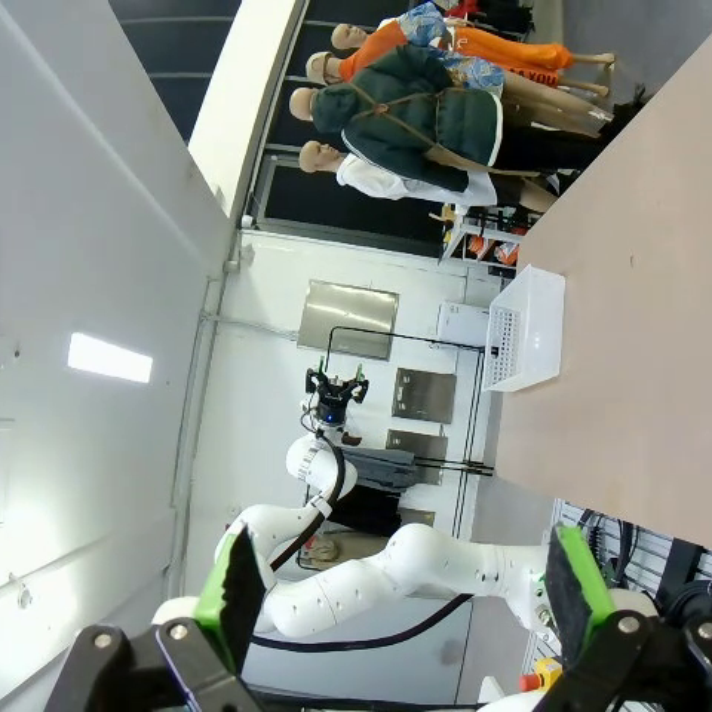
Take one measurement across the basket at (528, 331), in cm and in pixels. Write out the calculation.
Actual span ≈ 24.4 cm
Edge pixels: (520, 389), (530, 266)
Span in the image = √((530 − 520)² + (389 − 266)²) = 123 px
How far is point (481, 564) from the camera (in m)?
1.009
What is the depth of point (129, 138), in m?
2.254
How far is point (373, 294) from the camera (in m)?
4.294
